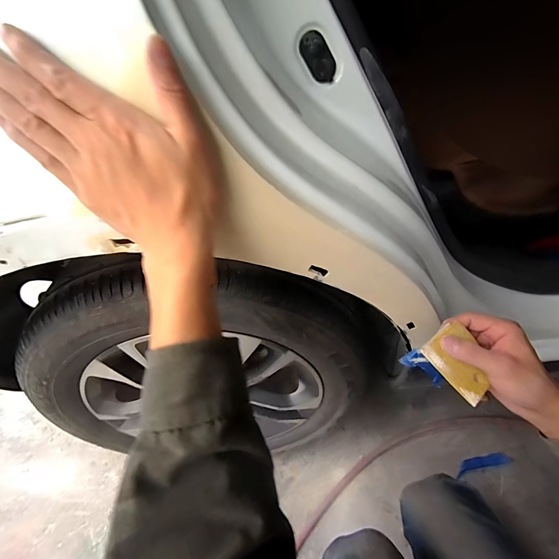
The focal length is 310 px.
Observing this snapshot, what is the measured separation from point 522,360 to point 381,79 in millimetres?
323

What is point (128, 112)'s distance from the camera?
198 mm

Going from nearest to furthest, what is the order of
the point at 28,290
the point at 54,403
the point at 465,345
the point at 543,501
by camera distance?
the point at 465,345, the point at 54,403, the point at 543,501, the point at 28,290

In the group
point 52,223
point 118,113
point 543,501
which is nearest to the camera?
point 118,113

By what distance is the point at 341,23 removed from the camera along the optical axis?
0.314 metres

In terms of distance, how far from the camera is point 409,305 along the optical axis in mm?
363

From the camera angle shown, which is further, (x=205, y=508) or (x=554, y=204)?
(x=554, y=204)

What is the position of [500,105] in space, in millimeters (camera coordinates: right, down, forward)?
(553, -436, 781)

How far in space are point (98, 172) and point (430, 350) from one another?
33.7 cm

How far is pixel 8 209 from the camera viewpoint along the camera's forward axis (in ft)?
1.794

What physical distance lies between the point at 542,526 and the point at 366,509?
1.114ft

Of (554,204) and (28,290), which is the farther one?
(28,290)

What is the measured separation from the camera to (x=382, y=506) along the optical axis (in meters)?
0.687

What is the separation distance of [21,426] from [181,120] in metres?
1.164

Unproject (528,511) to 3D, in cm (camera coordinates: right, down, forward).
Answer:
(51.2, 47.9, 64.3)

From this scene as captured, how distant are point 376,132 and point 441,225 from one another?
17.6 cm

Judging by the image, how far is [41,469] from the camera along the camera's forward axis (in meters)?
0.884

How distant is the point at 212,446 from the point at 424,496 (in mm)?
478

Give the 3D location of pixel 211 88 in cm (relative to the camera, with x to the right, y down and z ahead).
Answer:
(-4.9, -13.8, 22.5)

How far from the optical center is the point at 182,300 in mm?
204

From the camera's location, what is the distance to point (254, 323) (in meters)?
0.418

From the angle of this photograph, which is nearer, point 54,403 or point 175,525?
point 175,525

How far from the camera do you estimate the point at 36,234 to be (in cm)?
26.3
